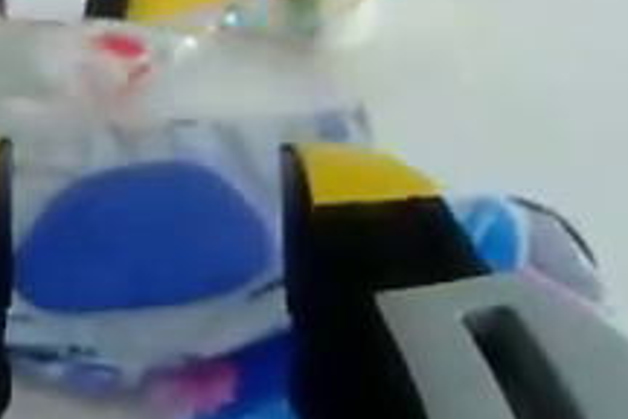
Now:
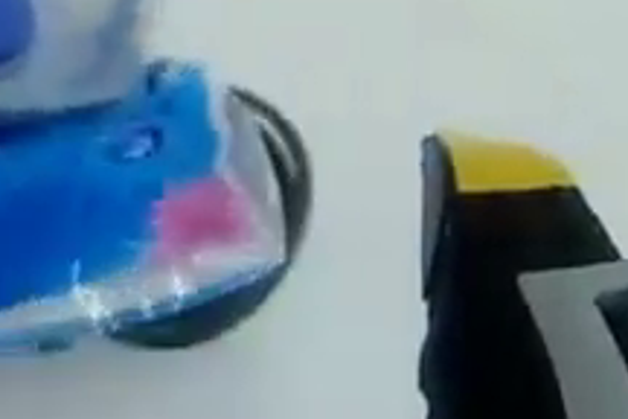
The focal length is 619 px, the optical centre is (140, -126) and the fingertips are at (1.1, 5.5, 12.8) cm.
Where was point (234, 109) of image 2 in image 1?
[534, 225]
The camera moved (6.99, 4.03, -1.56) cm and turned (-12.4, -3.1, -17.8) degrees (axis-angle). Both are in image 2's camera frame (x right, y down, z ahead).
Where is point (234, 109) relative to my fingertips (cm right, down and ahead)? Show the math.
Match in image 1: (534, 225)
Lens distortion: too large to triangulate
Depth ≈ 18.1 cm
Right of the camera ≈ 2.9 cm
Down from the camera ≈ 7.3 cm
Offset = (right, down, depth) − fingertips = (2.9, 7.3, 18.1) − (1.1, 5.5, 12.8) = (1.8, 1.8, 5.3) cm
Would closing now pinch that exact spot? no
